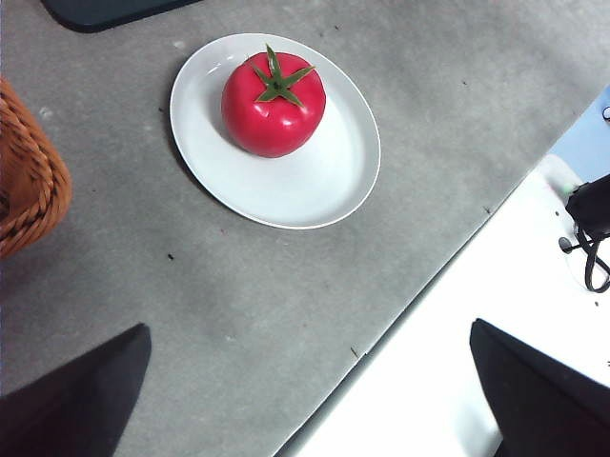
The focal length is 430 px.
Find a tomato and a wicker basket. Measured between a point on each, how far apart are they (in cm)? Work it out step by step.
Tomato: pixel (274, 97), depth ~ 32.2 cm
Wicker basket: pixel (34, 176), depth ~ 24.1 cm
Difference across the image ~ 14.3 cm
Depth difference = 32.2 - 24.1 = 8.1 cm
Straight-line distance = sqrt(difference across the image**2 + depth difference**2) = sqrt(14.3**2 + 8.1**2) = 16.4 cm
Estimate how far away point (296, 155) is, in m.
0.382
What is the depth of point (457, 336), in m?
0.387
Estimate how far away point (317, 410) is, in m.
0.322
